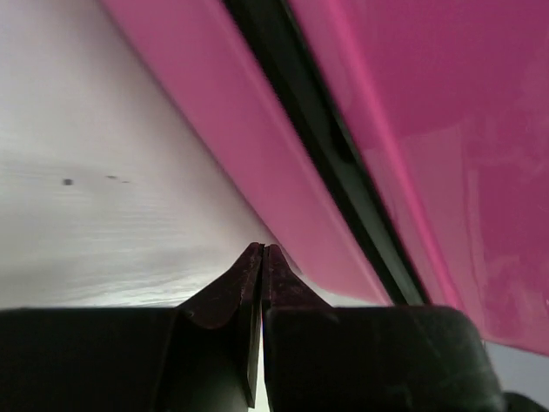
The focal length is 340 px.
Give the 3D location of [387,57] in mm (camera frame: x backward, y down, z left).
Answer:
(-94, -41, -31)

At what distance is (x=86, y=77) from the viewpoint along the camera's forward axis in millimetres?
168

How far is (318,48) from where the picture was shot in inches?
3.98

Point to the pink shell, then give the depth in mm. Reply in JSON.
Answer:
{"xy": [257, 161], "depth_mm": 176}

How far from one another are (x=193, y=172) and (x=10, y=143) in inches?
3.73

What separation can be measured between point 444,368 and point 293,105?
0.108 meters

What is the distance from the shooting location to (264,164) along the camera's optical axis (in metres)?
0.172

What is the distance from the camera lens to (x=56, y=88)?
0.524 ft

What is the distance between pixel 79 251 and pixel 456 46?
0.178m

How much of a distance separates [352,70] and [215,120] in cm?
9.1

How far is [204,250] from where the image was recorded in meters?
0.224

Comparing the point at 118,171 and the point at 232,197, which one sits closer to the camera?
the point at 118,171

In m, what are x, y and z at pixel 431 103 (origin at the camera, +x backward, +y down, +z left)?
(-0.097, -0.030, -0.045)

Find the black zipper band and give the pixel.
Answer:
(326, 145)

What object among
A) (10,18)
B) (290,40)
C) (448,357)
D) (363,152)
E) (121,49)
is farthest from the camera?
(121,49)

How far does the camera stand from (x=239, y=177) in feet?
0.689

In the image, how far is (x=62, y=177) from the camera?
0.163m

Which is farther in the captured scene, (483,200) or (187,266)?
(187,266)

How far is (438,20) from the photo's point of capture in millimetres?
80
